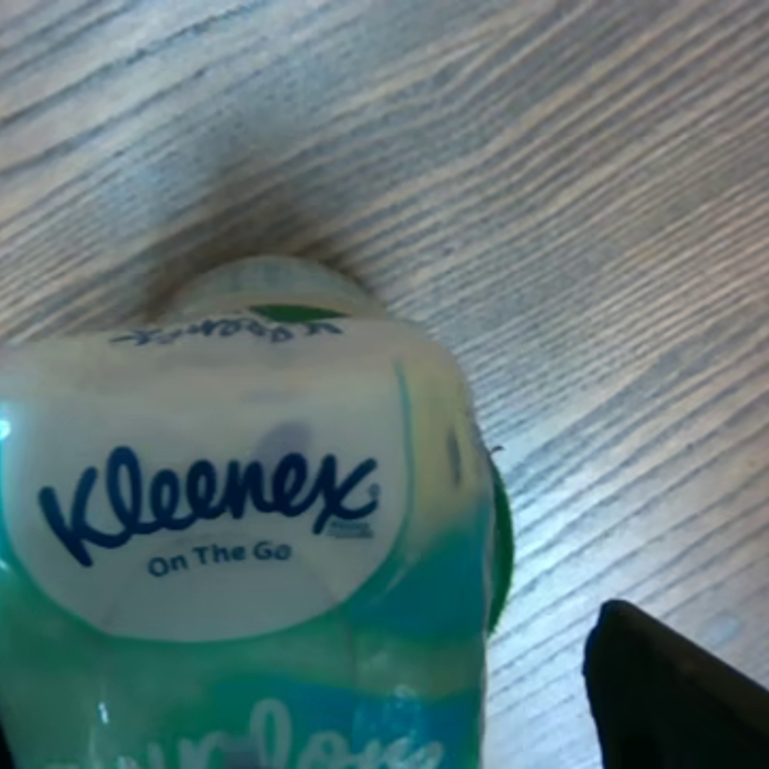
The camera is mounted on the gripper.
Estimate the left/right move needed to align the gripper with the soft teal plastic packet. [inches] With respect to the gripper tips, the lateral displacement of the soft teal plastic packet is 0.4 inches to the left.
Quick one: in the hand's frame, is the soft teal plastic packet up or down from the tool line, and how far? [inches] In the gripper's frame, the soft teal plastic packet sits relative to its pointing line, up or down, at 1.5 inches up.
